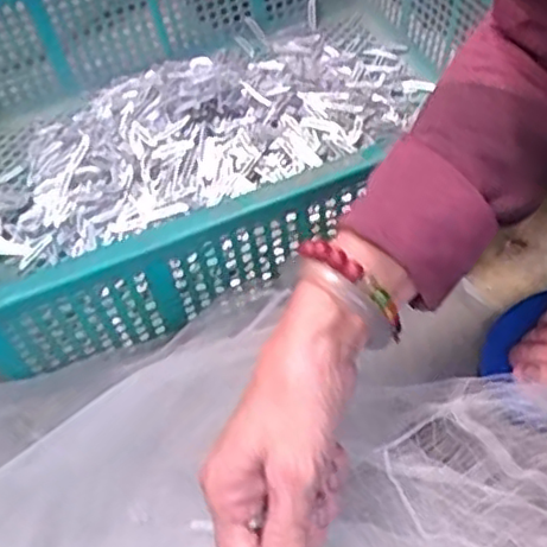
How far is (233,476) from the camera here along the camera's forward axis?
0.333 m

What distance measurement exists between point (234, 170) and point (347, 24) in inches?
10.30

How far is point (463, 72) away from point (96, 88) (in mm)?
466

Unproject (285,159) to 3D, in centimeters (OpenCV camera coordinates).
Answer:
(1.0, -9.1, 61.4)

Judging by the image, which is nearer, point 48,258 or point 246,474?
point 246,474

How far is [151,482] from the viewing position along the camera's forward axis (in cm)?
44.1

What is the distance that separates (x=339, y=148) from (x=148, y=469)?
0.996 ft

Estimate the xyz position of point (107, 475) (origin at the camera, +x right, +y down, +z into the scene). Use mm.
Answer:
(-92, 113, 439)

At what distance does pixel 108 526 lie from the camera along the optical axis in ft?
1.421

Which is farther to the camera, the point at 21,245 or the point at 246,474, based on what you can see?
the point at 21,245

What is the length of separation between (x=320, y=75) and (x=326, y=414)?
448 millimetres

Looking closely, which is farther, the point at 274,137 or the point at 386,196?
the point at 274,137

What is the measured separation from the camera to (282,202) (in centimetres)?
46.4

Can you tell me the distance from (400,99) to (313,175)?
252 mm

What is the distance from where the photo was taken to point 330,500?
357 mm

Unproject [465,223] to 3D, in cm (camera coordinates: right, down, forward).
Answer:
(9.5, -2.5, 36.8)

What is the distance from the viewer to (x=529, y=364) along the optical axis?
1.477 ft

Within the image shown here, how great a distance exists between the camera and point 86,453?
446 millimetres

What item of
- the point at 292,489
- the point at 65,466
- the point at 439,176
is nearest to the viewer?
the point at 292,489

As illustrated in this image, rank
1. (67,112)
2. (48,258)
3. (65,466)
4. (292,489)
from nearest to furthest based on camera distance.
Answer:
1. (292,489)
2. (65,466)
3. (48,258)
4. (67,112)

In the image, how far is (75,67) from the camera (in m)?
0.747

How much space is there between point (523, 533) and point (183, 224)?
0.247m

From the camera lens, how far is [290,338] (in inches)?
13.54
